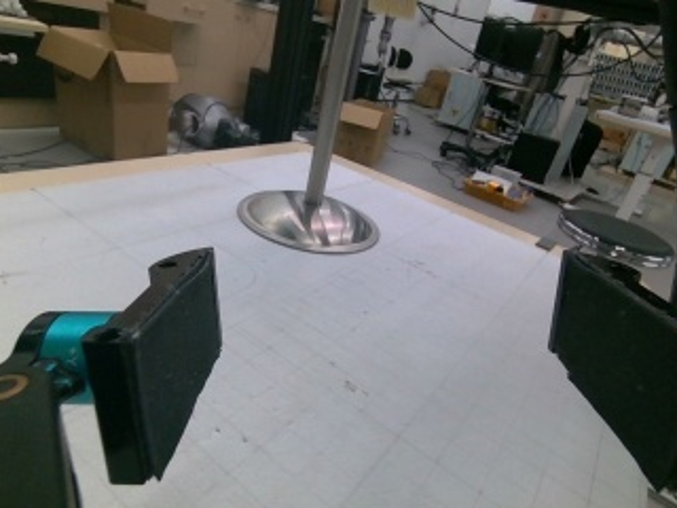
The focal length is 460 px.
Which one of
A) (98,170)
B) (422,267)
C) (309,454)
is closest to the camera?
(309,454)

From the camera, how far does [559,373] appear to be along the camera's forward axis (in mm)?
331

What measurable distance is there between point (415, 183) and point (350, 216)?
2525 millimetres

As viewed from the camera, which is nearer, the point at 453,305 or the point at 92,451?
the point at 92,451

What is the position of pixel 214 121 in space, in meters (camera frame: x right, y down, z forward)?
(-0.661, -0.707, 2.440)

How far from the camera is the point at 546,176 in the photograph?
11.119 ft

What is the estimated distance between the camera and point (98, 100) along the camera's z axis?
201.1cm

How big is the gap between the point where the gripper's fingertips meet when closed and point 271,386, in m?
0.168

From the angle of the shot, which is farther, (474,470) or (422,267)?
(422,267)

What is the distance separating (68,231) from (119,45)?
2.143 m

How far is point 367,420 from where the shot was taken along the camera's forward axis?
251mm

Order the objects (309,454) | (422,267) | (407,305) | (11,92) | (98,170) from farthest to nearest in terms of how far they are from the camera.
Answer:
1. (11,92)
2. (98,170)
3. (422,267)
4. (407,305)
5. (309,454)

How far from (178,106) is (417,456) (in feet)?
8.305

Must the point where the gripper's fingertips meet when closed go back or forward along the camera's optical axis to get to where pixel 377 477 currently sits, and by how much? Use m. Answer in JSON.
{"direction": "forward", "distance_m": 0.107}

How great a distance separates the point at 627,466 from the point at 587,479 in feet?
0.115

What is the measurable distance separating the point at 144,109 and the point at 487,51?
9.143 ft

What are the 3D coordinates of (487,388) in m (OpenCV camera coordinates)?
(0.097, 0.088, 0.299)

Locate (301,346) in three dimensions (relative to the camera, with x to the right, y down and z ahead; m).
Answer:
(-0.024, 0.059, 0.295)

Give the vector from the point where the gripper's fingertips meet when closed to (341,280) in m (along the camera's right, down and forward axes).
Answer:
(-0.008, 0.016, 0.270)

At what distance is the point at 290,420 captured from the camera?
0.787 ft

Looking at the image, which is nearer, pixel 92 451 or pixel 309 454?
pixel 92 451

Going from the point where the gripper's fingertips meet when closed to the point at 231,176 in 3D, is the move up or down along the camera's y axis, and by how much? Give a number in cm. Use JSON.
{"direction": "up", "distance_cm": 9.8}

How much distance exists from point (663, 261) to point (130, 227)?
53.84 inches

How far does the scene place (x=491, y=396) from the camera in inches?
11.46

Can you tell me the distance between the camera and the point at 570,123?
11.283 ft

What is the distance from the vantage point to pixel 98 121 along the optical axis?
206.3 centimetres

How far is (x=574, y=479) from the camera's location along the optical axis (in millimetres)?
245
